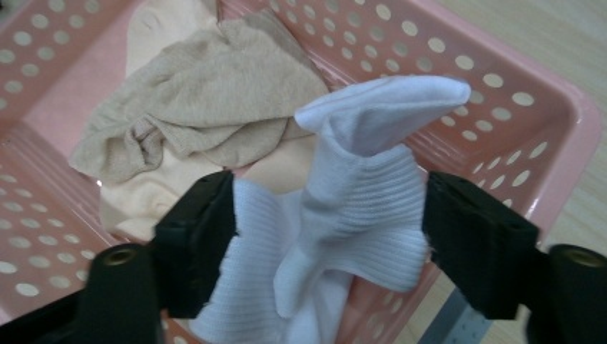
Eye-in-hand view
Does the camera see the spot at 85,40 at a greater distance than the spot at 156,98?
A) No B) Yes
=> B) Yes
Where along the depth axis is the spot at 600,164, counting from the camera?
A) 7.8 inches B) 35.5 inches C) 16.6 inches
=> A) 7.8 inches
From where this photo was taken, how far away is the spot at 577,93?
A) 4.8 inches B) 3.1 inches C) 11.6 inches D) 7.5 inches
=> A) 4.8 inches
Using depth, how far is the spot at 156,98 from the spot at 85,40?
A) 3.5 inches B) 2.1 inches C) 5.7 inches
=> A) 3.5 inches
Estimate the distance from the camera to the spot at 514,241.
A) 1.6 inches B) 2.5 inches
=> B) 2.5 inches
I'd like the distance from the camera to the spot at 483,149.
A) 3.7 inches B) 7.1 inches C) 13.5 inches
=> B) 7.1 inches
